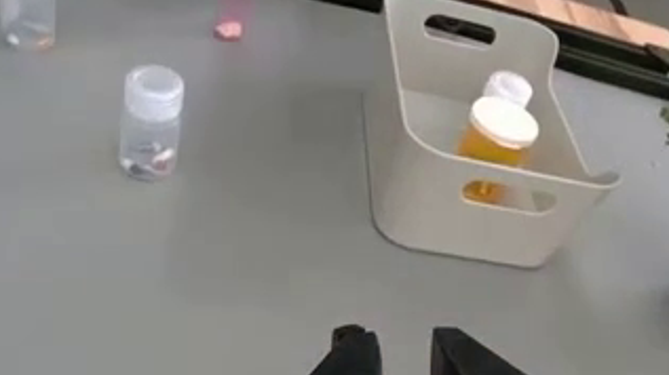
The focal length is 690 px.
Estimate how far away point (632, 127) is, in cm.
61.7
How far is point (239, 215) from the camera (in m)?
0.41
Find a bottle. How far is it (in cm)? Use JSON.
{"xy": [153, 87], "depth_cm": 37.5}
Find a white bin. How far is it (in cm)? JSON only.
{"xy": [433, 72], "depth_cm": 54.6}
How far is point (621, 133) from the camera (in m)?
0.61
